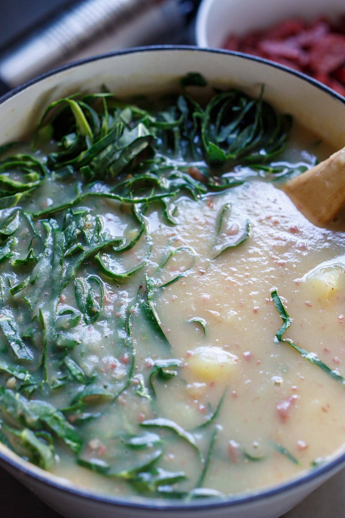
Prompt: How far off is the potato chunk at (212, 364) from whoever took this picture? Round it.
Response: 45 centimetres.

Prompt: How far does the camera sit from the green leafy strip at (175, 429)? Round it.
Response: 42 centimetres.

